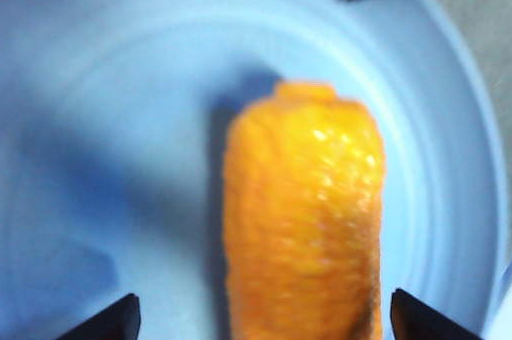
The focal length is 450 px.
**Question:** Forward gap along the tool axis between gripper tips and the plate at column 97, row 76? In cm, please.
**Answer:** 5.1

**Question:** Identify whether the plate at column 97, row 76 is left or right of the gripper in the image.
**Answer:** left

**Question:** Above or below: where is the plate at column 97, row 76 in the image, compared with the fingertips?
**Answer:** above

